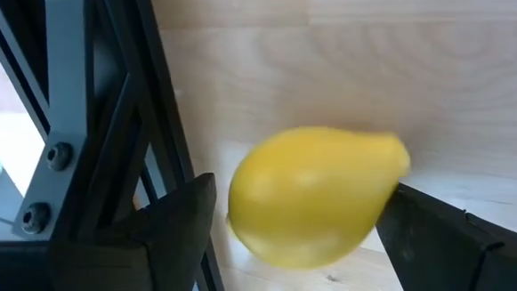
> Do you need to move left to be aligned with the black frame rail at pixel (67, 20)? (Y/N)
Y
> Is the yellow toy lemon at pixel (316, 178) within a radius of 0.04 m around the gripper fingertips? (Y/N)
Y
